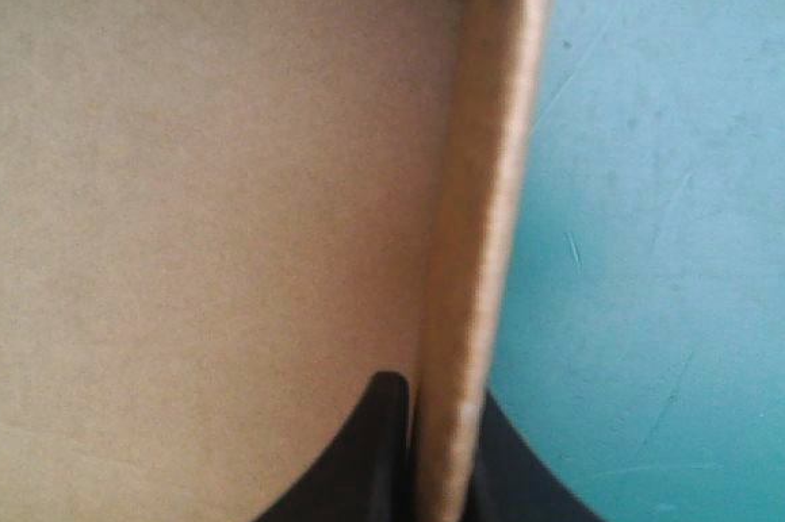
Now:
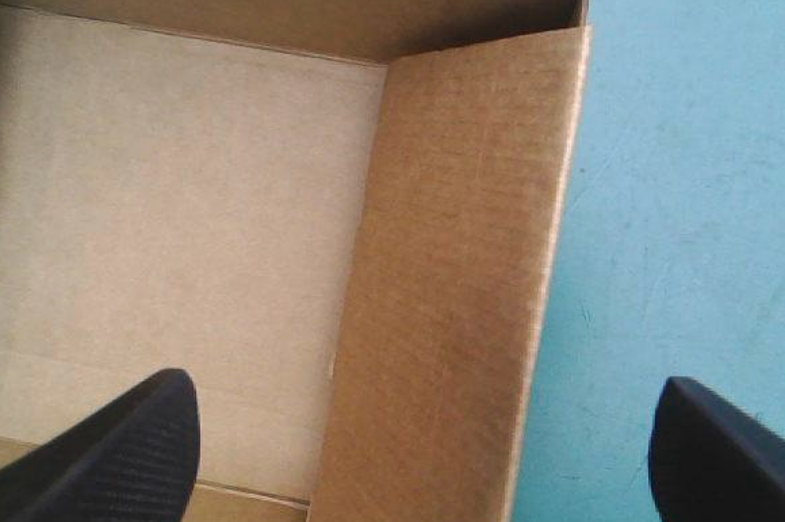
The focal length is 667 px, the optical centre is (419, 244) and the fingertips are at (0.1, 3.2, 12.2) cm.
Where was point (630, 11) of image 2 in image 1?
out of view
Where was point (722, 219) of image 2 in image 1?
[766, 107]
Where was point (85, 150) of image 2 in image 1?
out of view
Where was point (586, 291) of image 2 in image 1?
[575, 219]
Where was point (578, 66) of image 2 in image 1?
out of view
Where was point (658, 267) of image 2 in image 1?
[674, 180]
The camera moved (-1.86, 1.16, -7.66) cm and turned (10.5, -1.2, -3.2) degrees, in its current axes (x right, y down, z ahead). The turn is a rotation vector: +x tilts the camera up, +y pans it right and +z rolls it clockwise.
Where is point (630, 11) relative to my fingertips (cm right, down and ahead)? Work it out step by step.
Same point in image 1: out of view, so can't triangulate
Depth by eye ≈ 26.1 cm
Right of the camera = (x - centre x) · depth / focal length = (630 - 419) · 26.1 / 667 = 8.3 cm
Down from the camera = (y - centre y) · depth / focal length = (11 - 244) · 26.1 / 667 = -9.1 cm
Offset = (right, down, depth) - fingertips = (8.3, -9.1, 26.1) - (0.1, 3.2, 12.2) = (8.2, -12.3, 13.9) cm
Between the fingers? no
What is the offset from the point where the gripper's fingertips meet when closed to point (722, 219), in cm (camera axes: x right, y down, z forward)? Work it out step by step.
Same point in image 1: (766, 107)
Lens distortion: small
Without the rotation = (766, 107) rotated by (-10.5, 1.2, 3.2) degrees = (781, 250)
Shift in x = 781 - 722 = 59 px
Pixels from centre = 781 - 419 = 362 px
Depth = (focal length · move right - pixels from centre · move ahead) / shift = (667 · (-1.86) - 362 · (-7.66)) / 59 = (-1240.62 - (-2772.92)) / 59 = 1532.3 / 59 = 26.0 cm
Right of the camera ≈ 11.6 cm
Down from the camera ≈ -1.0 cm
Offset = (right, down, depth) - fingertips = (11.6, -1.0, 26.0) - (0.1, 3.2, 12.2) = (11.5, -4.2, 13.8) cm
Between the fingers? no
